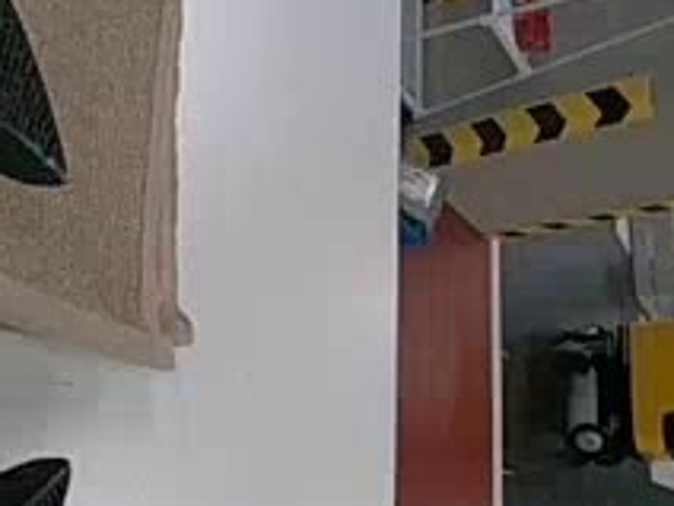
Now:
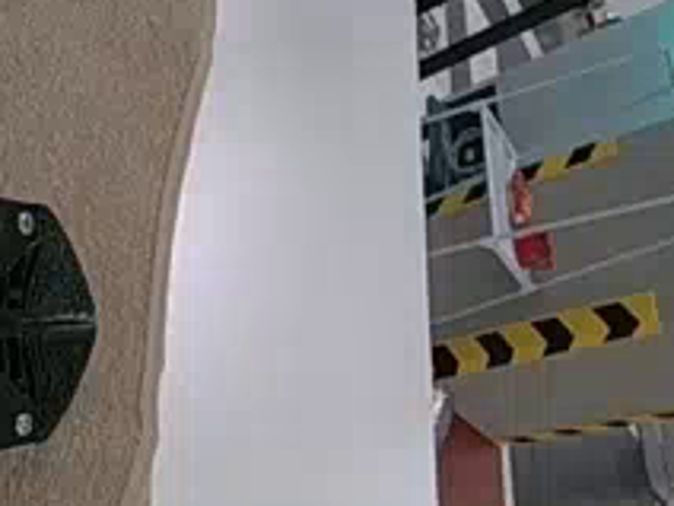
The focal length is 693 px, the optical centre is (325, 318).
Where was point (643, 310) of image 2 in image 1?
[636, 94]
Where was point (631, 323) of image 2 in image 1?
[623, 107]
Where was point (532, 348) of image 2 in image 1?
[525, 135]
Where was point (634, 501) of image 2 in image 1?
[619, 310]
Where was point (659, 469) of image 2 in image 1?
[647, 280]
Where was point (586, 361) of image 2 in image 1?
[577, 148]
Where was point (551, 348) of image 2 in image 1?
[543, 134]
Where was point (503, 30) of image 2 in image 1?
out of view
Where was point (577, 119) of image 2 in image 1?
out of view
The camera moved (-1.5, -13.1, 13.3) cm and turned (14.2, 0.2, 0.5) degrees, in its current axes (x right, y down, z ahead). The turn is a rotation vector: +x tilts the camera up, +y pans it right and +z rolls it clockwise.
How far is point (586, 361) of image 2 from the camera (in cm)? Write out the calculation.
Match in image 1: (577, 148)
Lens distortion: small
Without the rotation = (577, 148) rotated by (-14.2, -0.2, -0.5) degrees = (566, 321)
Shift in y = 321 - 361 = -40 px
Pixels from centre = 321 - 318 = 3 px
Depth = (focal length * move down - pixels from centre * move ahead) / shift = (693 * (-13.1) - 3 * 13.3) / (-40) = (-9078.3 - 39.9) / (-40) = -9118.2 / (-40) = 228.0 cm
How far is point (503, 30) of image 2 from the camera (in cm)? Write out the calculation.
Match in image 1: out of view, so can't triangulate
Depth by eye ~ 215.3 cm
